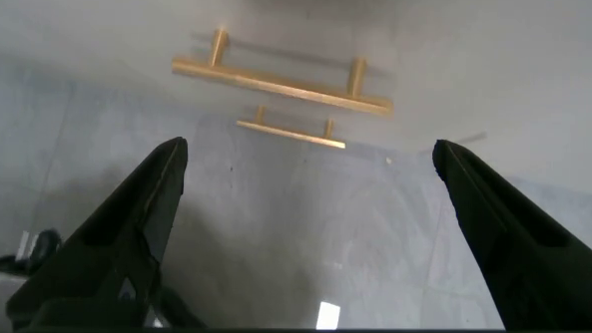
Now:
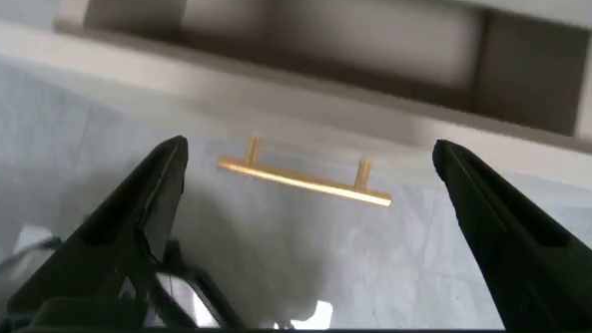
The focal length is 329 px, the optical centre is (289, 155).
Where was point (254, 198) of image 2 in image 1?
[239, 209]
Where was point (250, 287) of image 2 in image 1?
[237, 306]
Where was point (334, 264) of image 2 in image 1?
[329, 281]
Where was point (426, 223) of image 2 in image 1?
[431, 235]
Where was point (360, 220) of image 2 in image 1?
[357, 233]
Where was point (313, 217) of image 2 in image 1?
[305, 230]
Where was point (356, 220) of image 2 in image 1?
[353, 233]
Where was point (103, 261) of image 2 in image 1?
on the gripper
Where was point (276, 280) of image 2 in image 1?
[265, 299]
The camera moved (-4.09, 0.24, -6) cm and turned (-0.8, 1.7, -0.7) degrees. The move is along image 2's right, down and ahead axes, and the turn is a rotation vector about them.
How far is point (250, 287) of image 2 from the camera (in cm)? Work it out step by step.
Match in image 1: (237, 306)
Lens distortion: small
Without the rotation = (237, 306) rotated by (0.8, -1.7, 0.7) degrees = (225, 301)
Disparity in x = 225 - 250 = -25 px
Pixels from centre = 225 - 289 = -64 px
Depth = (focal length * move right - pixels from centre * move ahead) / disparity = (329 * (-4.09) - (-64) * (-6)) / (-25) = (-1345.61 - 384) / (-25) = -1729.61 / (-25) = 69.2 cm
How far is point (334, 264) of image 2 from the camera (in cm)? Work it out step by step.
Match in image 1: (329, 281)
Lens distortion: small
Without the rotation = (329, 281) rotated by (0.8, -1.7, 0.7) degrees = (317, 276)
Disparity in x = 317 - 334 = -17 px
Pixels from centre = 317 - 289 = 28 px
Depth = (focal length * move right - pixels from centre * move ahead) / disparity = (329 * (-4.09) - 28 * (-6)) / (-17) = (-1345.61 - (-168)) / (-17) = -1177.61 / (-17) = 69.3 cm
